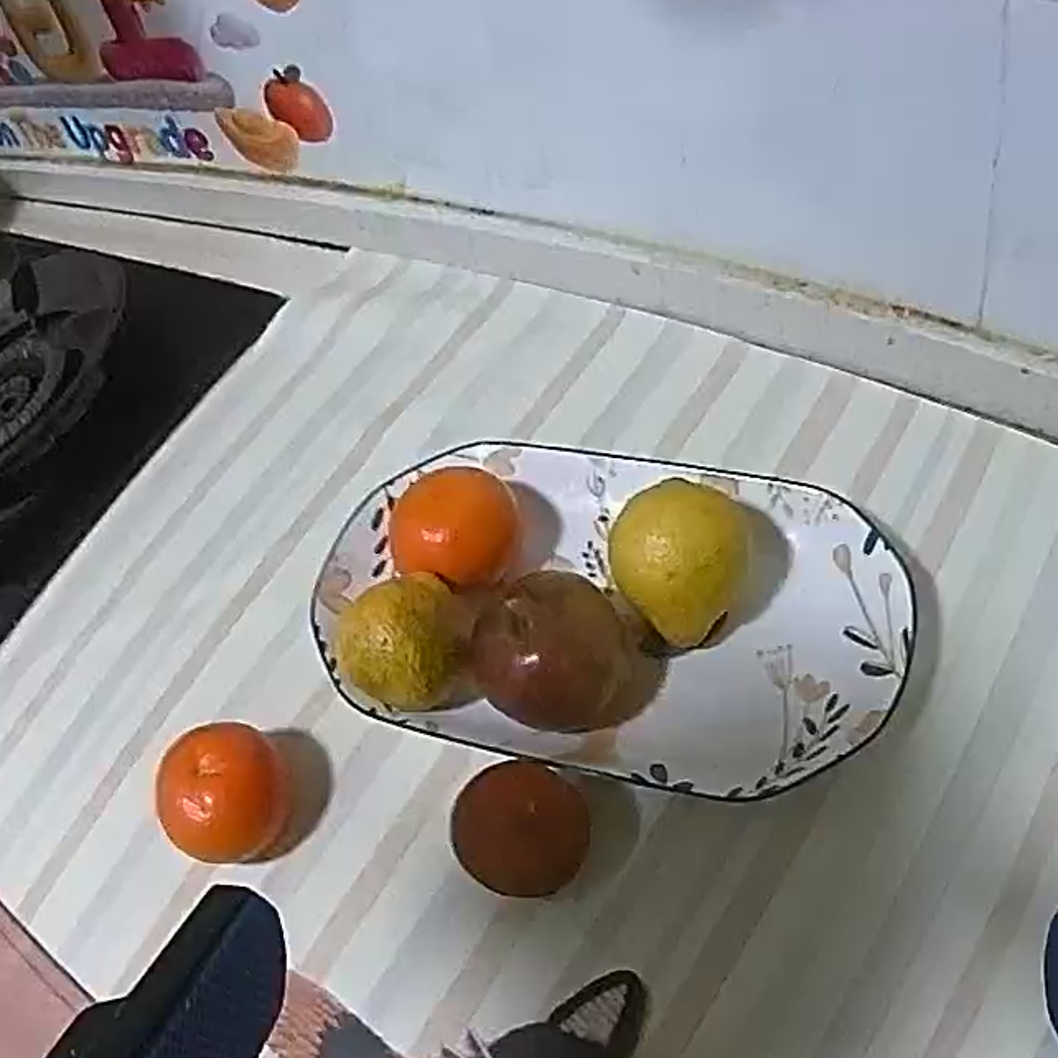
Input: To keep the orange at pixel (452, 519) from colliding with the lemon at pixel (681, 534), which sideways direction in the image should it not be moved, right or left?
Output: right
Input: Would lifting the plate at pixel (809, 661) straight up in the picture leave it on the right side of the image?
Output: yes
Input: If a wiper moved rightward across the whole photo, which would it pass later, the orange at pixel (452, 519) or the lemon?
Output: the lemon
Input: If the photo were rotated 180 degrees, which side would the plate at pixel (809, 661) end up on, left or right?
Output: left
